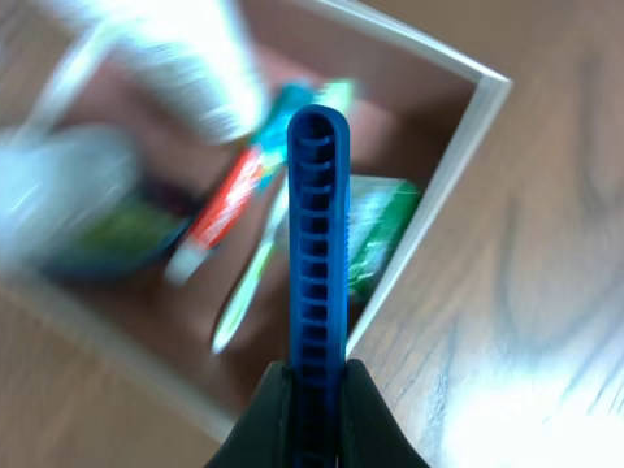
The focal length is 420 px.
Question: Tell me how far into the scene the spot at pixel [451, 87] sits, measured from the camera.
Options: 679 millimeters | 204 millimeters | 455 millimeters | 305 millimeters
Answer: 204 millimeters

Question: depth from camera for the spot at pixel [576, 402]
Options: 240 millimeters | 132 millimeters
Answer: 240 millimeters

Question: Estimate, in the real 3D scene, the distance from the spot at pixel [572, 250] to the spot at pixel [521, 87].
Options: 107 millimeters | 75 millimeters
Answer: 107 millimeters

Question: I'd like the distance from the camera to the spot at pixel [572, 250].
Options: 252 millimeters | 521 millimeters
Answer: 252 millimeters

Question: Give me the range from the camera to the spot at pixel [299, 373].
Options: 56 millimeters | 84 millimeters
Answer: 84 millimeters

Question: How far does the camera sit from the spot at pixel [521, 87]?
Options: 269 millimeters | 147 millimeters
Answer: 269 millimeters

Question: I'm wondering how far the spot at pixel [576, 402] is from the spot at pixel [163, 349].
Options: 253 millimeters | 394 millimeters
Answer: 253 millimeters

